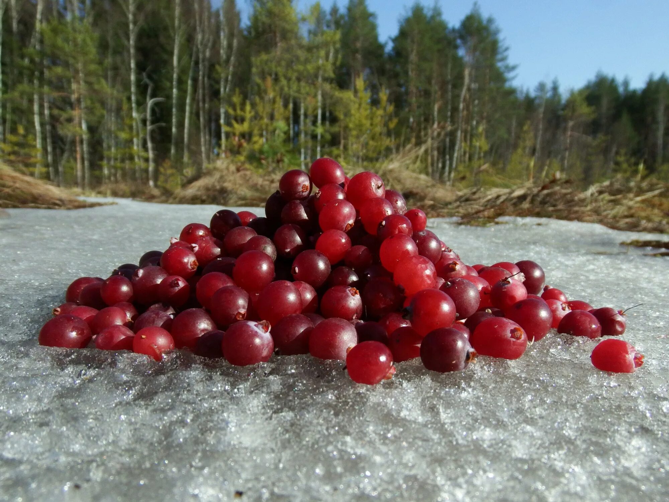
What's the distance from my viewpoint to the glossy berry at (446, 350)? Answer in a sentence.
The glossy berry at (446, 350) sits about 10.6 cm away.
What's the distance from my viewpoint to the single berry apart from pile at (616, 356)? Answer in a sentence.
The single berry apart from pile at (616, 356) sits about 11.4 cm away.
What's the distance from my viewpoint to the cranberry at (499, 338)? Answer in a sentence.
The cranberry at (499, 338) sits about 11.7 cm away.
